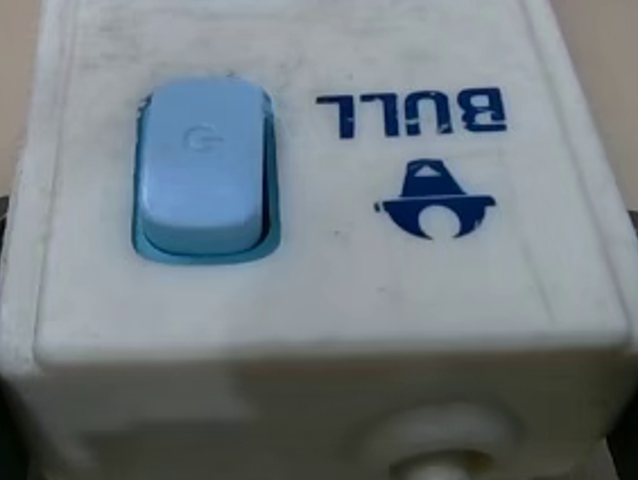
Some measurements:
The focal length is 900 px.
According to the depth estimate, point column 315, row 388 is 71mm from the camera.
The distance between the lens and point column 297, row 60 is 81mm.
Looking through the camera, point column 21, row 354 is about 65mm away.
